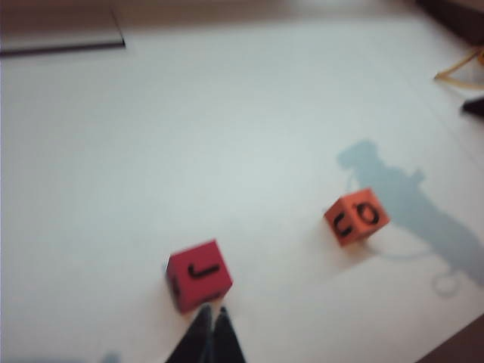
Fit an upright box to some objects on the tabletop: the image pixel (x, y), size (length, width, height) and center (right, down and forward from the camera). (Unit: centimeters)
1. red letter cube: [356, 215], [5.7, 5.6, 5.2], [15.3, 5.3, 46.6] cm

